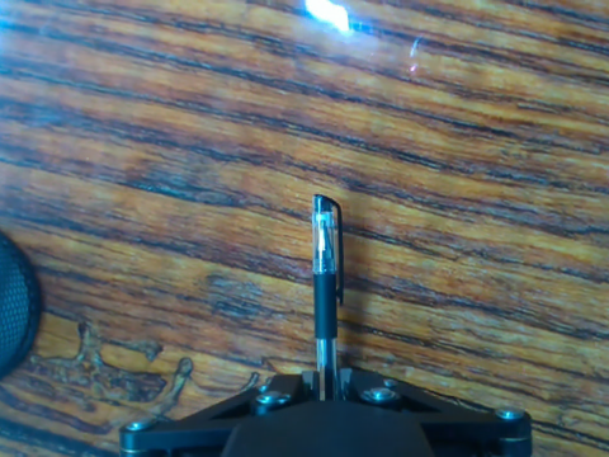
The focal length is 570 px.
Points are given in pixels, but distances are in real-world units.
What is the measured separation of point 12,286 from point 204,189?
0.097 metres

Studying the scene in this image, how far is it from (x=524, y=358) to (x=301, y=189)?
135 mm

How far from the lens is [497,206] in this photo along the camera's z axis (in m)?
0.273

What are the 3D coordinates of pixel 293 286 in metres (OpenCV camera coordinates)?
(-0.005, 0.028, 0.277)

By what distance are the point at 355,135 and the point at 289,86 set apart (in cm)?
4.0

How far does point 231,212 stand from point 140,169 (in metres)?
0.048

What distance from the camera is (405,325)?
0.274 metres

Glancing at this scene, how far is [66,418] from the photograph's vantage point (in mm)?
283

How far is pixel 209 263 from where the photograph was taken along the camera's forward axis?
27.9 centimetres

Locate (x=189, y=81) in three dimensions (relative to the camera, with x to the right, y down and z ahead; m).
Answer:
(-0.055, -0.071, 0.280)

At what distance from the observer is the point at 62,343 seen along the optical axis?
0.283m

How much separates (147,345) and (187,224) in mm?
61

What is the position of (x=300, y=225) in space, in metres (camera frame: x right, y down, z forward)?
(-0.002, -0.002, 0.277)

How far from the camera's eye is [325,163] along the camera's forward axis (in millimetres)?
277

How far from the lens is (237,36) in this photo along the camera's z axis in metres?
0.279

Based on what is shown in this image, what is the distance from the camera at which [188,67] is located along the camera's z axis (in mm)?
280

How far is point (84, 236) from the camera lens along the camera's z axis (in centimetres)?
28.2

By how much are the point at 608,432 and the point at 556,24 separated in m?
0.198
